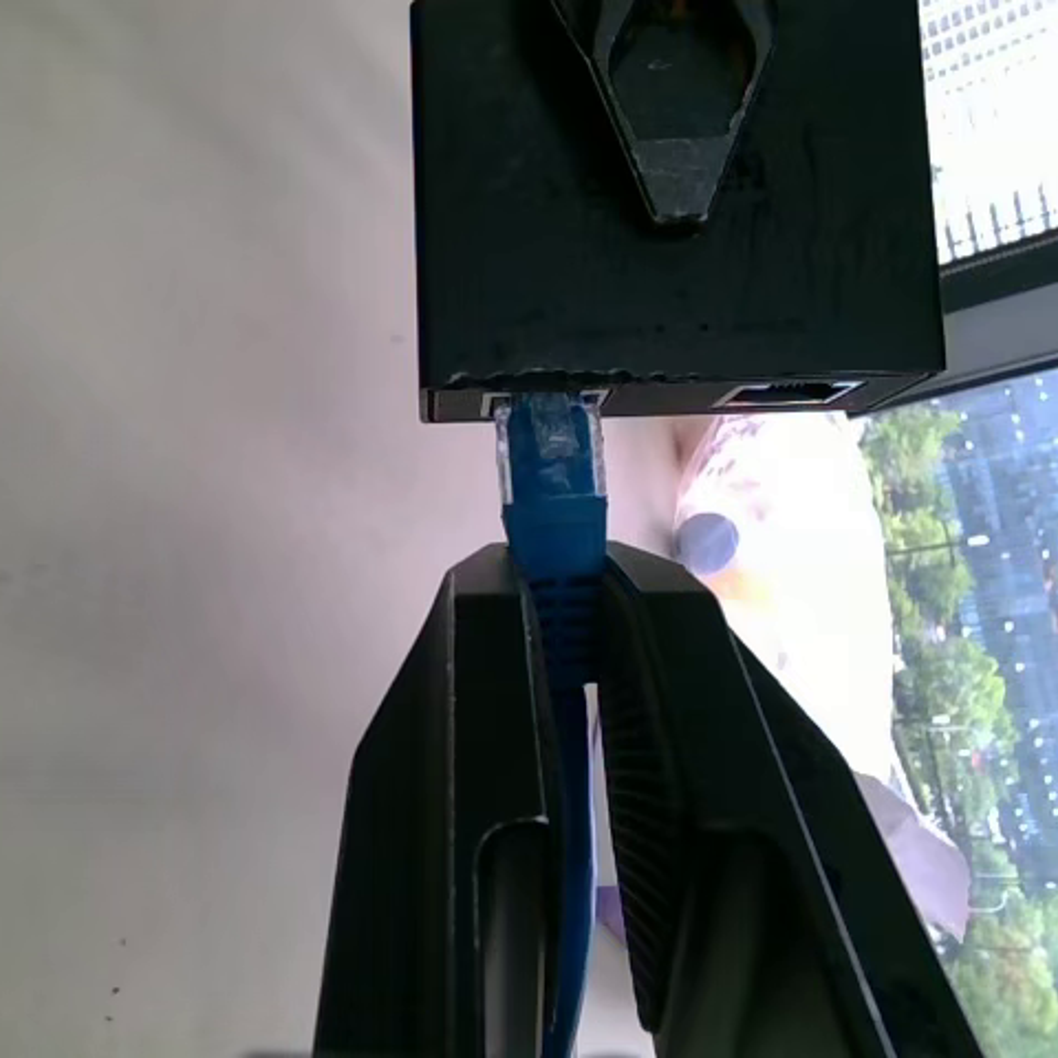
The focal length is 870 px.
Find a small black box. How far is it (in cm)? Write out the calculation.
Location: (794, 298)
Edges: (418, 211), (929, 201)
Size in pixels = √((929 - 418)² + (211 - 201)²) = 511 px
Physical size ≈ 5.1 cm
Distance = focal length × physical size / size in pixels = 870 × 5.1 / 511 = 8.7 cm
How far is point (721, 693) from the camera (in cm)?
6.7
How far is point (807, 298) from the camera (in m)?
0.08
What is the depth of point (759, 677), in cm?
7.2
